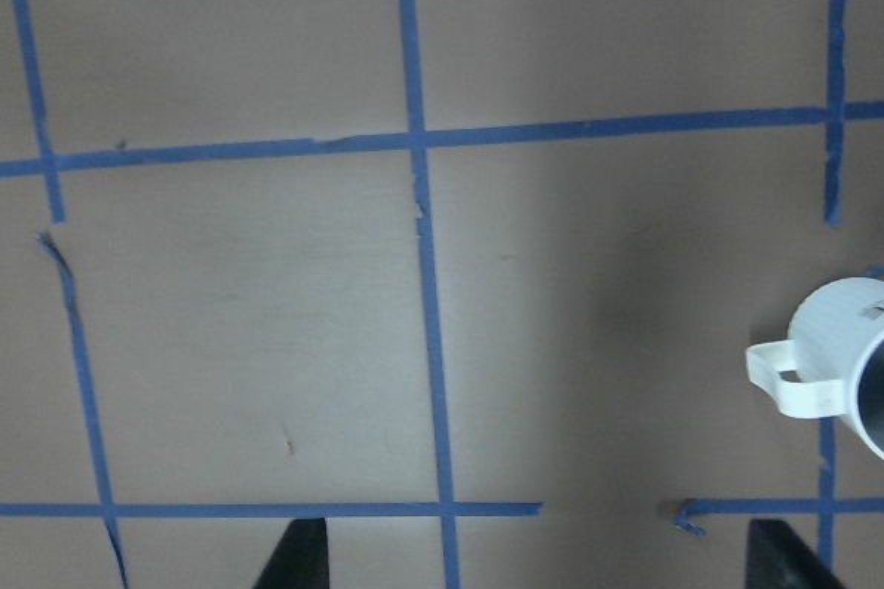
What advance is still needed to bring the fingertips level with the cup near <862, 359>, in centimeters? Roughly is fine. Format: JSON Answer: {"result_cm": 16}
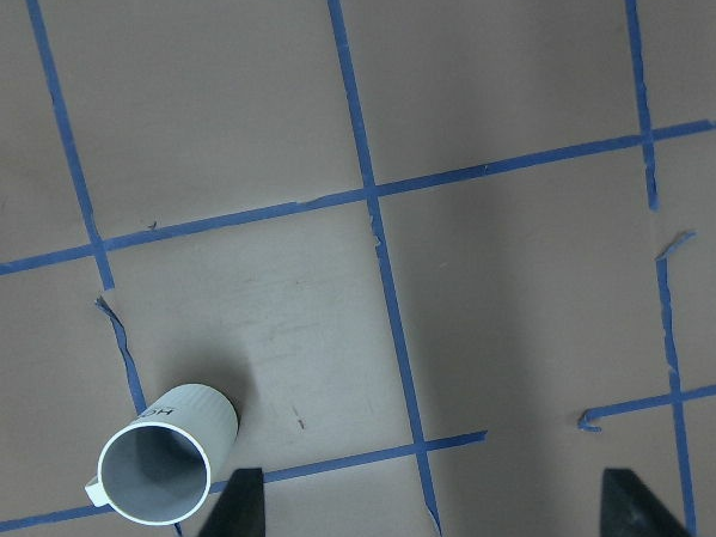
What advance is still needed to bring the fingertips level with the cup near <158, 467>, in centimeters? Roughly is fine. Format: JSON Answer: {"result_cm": 30}
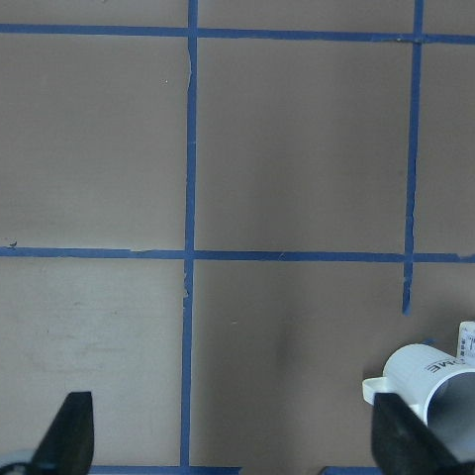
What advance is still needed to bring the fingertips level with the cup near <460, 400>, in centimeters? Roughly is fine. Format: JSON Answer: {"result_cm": 30}
